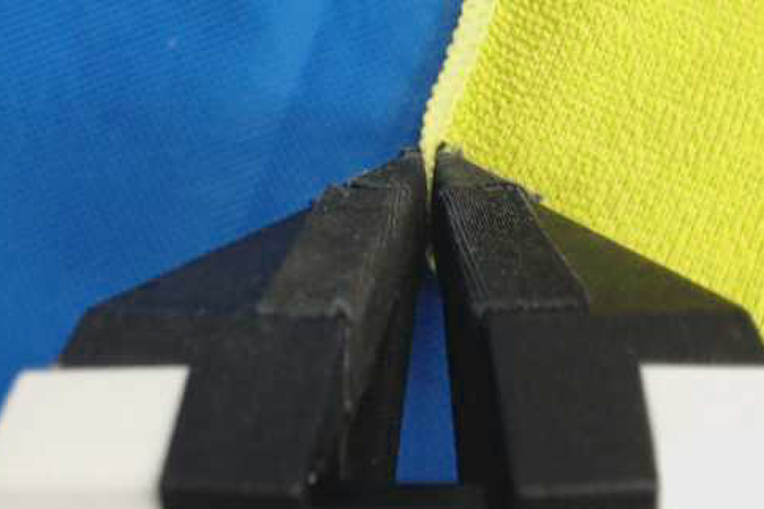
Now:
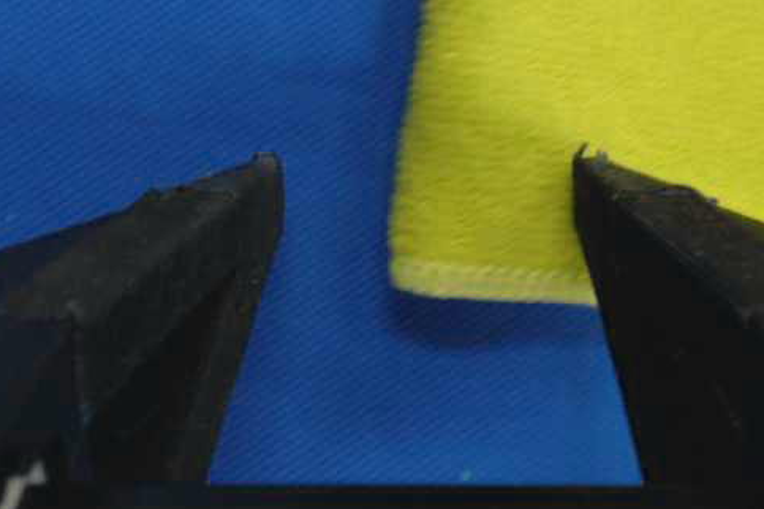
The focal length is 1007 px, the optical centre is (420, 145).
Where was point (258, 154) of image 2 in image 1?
moved
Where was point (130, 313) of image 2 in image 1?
on the gripper
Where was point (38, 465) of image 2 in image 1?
on the gripper
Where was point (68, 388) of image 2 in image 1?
on the gripper
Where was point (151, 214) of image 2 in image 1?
on the gripper
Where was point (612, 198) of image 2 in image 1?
on the gripper
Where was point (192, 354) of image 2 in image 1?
on the gripper
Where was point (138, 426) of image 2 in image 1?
on the gripper
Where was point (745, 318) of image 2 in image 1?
on the gripper
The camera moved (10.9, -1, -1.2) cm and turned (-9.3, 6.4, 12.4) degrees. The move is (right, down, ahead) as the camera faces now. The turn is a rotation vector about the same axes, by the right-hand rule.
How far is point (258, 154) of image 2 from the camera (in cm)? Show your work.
Same point in image 1: it moved, so can't triangulate
Estimated depth ≈ 16.2 cm
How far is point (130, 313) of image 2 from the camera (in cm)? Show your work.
Same point in image 1: it moves with the camera, so can't triangulate
Estimated depth ≈ 10.3 cm
